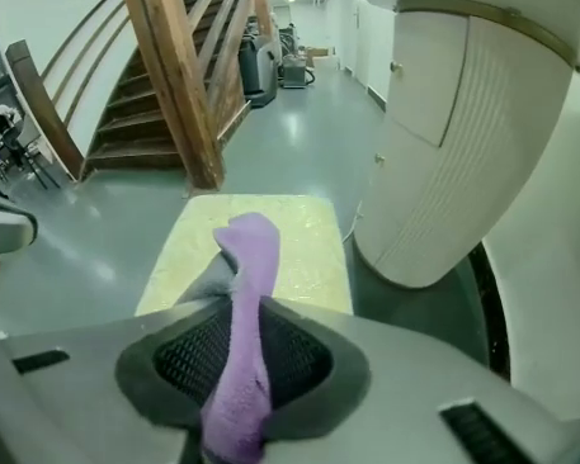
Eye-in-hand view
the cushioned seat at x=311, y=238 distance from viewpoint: 251 mm
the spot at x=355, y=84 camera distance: 2343 mm
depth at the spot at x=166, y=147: 985 mm
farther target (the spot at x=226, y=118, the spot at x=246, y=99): the spot at x=246, y=99
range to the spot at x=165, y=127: 1014 mm
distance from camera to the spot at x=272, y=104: 1757 mm
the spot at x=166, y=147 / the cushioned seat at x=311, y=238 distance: 1220 mm
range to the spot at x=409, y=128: 341 mm
